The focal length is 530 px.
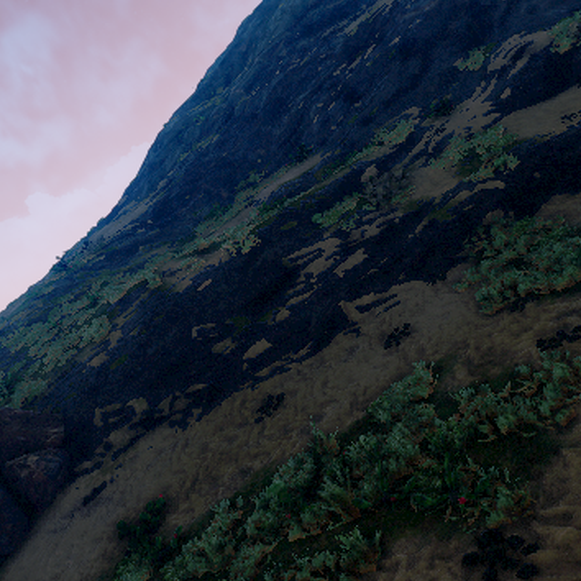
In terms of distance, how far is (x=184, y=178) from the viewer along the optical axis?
95.6 ft

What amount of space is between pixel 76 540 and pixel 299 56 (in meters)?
27.0

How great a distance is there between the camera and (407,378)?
781 centimetres

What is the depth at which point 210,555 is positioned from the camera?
6488 millimetres

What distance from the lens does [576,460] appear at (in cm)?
436

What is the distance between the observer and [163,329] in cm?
1443

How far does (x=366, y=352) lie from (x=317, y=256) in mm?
4176

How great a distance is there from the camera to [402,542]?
4.83 metres

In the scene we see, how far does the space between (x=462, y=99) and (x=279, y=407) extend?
1170cm

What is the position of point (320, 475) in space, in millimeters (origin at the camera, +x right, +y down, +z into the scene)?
(368, 2248, 6783)

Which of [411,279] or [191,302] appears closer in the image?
[411,279]

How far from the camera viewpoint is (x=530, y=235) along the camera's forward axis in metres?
9.62

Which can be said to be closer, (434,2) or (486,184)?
(486,184)

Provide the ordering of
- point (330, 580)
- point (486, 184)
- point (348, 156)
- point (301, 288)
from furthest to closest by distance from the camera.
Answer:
point (348, 156)
point (301, 288)
point (486, 184)
point (330, 580)

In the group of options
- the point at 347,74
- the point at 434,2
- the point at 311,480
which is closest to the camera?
the point at 311,480

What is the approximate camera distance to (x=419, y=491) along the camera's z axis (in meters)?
5.15

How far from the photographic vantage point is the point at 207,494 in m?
8.66

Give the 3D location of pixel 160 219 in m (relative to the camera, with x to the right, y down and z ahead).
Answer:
(-6.86, -3.83, 27.16)

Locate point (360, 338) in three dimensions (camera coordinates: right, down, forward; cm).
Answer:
(136, 90, 1051)

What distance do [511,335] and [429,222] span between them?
5.19 meters

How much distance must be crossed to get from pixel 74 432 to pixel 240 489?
6779 millimetres

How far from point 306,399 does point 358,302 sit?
269 cm
